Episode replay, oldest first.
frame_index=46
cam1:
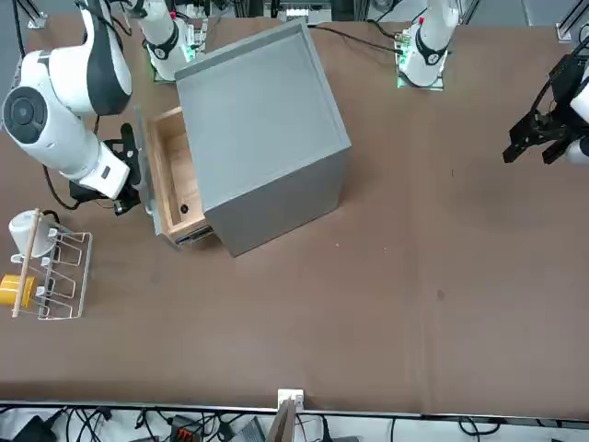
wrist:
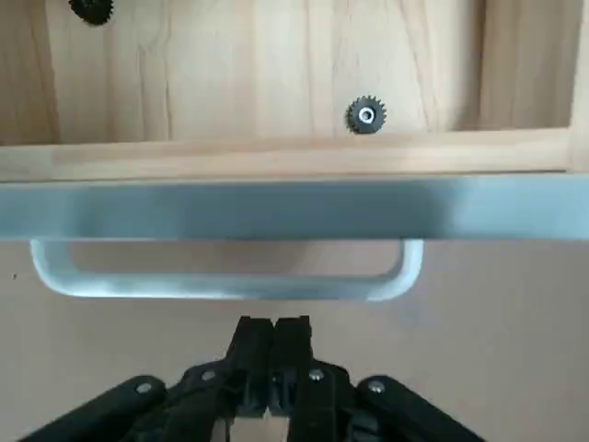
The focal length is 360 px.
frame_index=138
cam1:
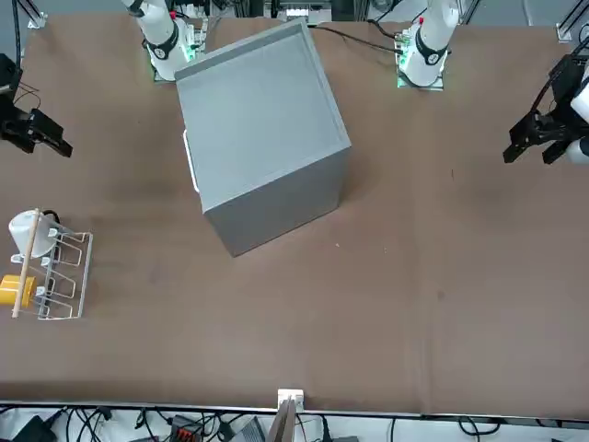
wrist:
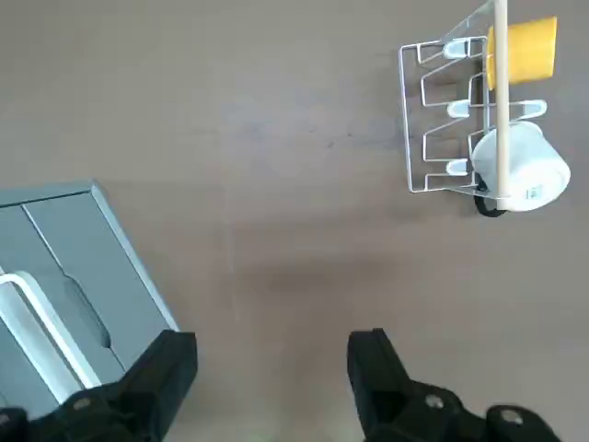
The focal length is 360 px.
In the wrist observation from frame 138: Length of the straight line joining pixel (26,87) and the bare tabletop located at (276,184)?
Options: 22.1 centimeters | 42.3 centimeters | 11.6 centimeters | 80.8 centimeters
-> 42.3 centimeters
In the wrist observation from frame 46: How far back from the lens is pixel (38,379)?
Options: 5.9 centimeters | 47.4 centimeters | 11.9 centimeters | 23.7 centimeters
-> 47.4 centimeters
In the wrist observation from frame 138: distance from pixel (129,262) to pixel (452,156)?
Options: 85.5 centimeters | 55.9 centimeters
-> 55.9 centimeters
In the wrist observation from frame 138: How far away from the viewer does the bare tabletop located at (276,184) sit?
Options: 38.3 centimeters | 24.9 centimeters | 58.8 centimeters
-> 58.8 centimeters
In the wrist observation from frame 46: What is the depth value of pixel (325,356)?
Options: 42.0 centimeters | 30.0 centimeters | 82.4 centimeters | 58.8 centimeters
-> 42.0 centimeters
